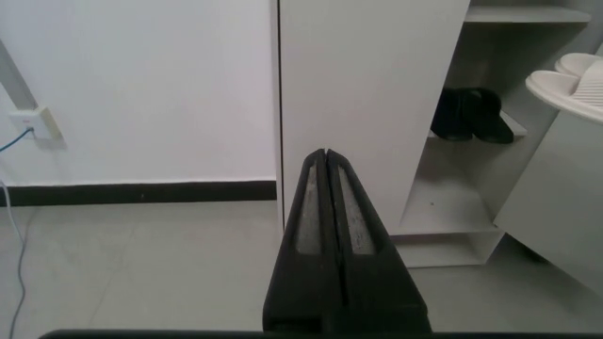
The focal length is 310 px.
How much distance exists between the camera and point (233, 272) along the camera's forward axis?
70.6 centimetres

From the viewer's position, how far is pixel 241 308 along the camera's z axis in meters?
0.648

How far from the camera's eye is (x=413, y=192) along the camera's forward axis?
2.342 feet

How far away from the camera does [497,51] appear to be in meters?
0.638

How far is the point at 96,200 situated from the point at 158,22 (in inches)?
20.34

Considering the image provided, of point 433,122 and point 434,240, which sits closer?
point 433,122

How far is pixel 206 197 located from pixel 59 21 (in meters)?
0.482

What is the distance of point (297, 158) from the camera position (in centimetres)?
47.6

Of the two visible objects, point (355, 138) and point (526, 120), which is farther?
point (526, 120)

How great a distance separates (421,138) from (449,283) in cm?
40.0

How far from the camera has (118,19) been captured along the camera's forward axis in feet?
1.909

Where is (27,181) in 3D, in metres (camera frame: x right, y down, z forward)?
(-0.702, 0.017, 0.797)

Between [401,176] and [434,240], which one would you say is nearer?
[401,176]

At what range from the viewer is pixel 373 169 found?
50.6cm

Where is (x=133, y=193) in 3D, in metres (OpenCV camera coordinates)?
(-0.446, 0.051, 0.827)

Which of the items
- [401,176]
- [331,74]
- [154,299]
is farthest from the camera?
[154,299]

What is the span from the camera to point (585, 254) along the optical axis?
51.9 centimetres

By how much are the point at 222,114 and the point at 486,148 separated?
1.947ft

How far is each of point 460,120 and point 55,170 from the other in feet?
3.091

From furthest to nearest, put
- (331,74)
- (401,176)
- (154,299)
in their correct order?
(154,299)
(401,176)
(331,74)

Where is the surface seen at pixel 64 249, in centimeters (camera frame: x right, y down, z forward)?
(-57.2, 18.1, 75.0)

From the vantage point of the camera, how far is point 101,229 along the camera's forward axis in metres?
0.791

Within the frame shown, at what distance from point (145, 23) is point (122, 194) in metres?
0.454
